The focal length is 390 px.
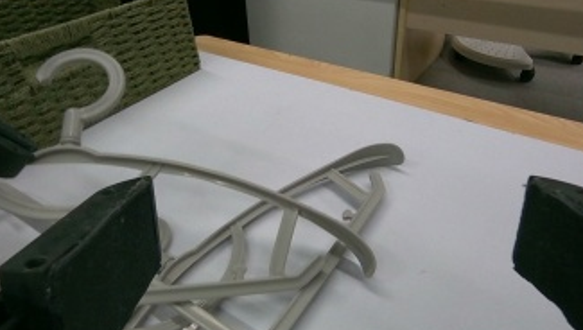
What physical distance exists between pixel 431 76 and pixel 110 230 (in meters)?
1.902

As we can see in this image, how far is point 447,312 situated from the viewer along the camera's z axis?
257 millimetres

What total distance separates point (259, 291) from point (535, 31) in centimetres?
134.2

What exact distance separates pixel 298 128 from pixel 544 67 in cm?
181.9

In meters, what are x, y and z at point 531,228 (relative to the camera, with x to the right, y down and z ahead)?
(0.057, 0.015, 0.090)

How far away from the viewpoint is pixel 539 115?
464mm

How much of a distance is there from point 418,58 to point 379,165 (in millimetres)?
1495

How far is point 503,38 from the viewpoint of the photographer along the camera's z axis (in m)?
1.285

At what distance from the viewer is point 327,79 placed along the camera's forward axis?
575 millimetres

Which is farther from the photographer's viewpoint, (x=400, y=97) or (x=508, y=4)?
(x=508, y=4)

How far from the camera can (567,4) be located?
112.8 centimetres

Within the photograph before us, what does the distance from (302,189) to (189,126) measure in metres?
0.187

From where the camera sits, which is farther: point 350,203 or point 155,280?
point 350,203

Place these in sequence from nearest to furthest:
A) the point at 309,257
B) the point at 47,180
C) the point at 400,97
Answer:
the point at 309,257, the point at 47,180, the point at 400,97

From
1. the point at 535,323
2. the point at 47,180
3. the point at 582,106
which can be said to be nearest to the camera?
the point at 535,323

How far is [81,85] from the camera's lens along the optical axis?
461mm

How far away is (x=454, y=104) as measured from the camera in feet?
1.622

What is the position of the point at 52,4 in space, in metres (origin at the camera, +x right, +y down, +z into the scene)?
(-0.385, -0.260, 0.635)

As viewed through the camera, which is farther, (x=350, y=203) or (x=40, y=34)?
(x=40, y=34)

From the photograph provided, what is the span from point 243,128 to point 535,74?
1755 mm

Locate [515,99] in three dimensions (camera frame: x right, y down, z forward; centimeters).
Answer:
(92.6, -27.0, 157.8)

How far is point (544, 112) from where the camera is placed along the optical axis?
149.2 cm

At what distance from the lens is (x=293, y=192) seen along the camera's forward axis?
0.353 metres
